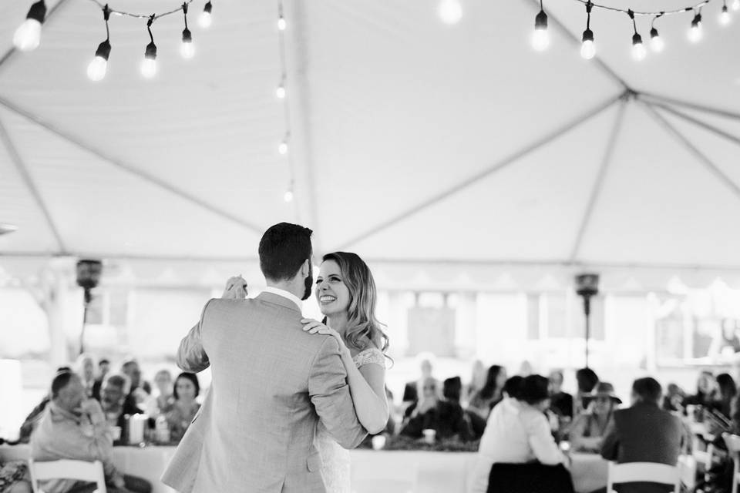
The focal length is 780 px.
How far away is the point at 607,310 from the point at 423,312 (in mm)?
4189

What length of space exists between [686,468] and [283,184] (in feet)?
14.4

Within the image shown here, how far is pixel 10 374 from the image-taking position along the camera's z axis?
4223mm

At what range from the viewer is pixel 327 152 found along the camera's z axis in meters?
6.93

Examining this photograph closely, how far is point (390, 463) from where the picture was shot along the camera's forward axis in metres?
4.49

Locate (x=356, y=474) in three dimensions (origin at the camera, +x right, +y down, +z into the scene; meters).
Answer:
(-0.08, 1.29, 4.42)

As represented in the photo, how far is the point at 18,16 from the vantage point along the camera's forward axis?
4.64 meters

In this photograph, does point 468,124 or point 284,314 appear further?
point 468,124

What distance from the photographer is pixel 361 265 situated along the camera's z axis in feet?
7.66

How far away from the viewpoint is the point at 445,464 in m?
4.62

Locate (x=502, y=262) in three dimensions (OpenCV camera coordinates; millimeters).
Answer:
(1533, 182, 8984)

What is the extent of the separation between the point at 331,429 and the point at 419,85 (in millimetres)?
4393

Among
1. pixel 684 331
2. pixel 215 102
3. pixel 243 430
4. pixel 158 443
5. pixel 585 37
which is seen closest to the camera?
pixel 243 430

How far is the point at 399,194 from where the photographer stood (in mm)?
7645

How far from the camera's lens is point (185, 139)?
21.6 feet

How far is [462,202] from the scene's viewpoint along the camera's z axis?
7758 millimetres

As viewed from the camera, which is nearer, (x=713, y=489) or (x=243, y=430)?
(x=243, y=430)

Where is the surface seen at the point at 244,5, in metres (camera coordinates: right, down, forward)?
(-0.81, -1.55, 5.01)

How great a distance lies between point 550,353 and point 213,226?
11160 mm

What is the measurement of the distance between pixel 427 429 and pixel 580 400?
1838 millimetres

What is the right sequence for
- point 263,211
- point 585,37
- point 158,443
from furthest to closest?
point 263,211 > point 158,443 > point 585,37

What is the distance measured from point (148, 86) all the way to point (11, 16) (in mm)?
1234

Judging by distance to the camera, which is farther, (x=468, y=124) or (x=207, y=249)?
(x=207, y=249)
